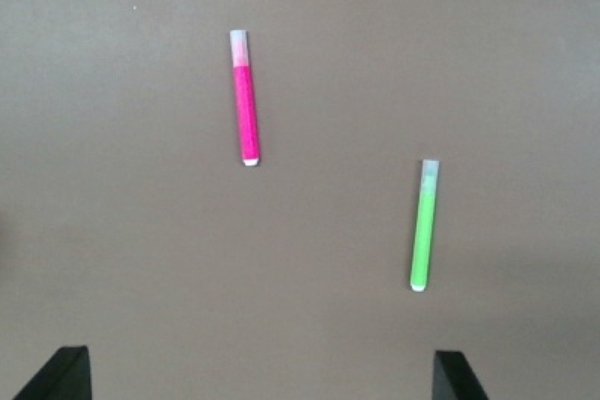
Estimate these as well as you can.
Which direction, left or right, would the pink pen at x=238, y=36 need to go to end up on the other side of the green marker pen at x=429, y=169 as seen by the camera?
right
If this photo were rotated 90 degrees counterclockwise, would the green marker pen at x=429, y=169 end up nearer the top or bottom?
top
